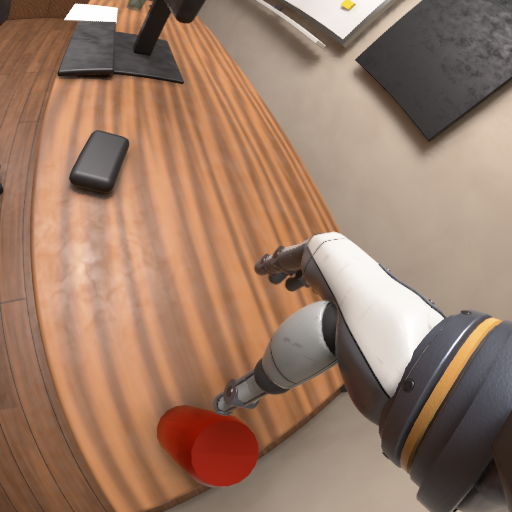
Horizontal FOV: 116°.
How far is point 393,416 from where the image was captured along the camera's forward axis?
0.172 feet

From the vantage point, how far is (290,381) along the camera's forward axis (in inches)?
4.11

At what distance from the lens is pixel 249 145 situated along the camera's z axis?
0.632m

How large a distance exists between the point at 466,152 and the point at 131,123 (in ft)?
4.003

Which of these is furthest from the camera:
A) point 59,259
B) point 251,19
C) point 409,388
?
point 251,19

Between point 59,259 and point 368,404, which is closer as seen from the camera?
point 368,404

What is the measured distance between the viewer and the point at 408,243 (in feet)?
3.451

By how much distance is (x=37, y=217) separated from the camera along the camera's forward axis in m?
0.267

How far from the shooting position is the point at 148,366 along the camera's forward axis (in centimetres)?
28.6

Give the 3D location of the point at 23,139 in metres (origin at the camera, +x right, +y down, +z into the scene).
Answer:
(-1.309, -0.656, 0.889)

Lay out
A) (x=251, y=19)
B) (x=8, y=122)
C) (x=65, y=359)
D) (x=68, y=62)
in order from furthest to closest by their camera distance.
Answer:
(x=251, y=19) → (x=8, y=122) → (x=68, y=62) → (x=65, y=359)

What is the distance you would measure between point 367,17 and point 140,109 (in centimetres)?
131.9

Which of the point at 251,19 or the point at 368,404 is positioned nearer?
the point at 368,404

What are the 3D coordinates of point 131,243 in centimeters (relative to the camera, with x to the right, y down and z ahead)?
(-18.4, -1.9, 34.5)

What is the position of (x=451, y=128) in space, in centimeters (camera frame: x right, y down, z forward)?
(86.2, -56.2, 78.4)

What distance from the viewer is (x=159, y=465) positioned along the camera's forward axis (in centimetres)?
22.7

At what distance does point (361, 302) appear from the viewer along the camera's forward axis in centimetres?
8.2

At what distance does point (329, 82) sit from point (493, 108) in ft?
2.998

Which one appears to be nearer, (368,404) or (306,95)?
(368,404)

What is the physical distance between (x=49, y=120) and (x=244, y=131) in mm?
500

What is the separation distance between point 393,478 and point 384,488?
0.153 feet

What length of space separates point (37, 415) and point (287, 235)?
1.075 metres

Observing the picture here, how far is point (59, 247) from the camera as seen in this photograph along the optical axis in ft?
0.905
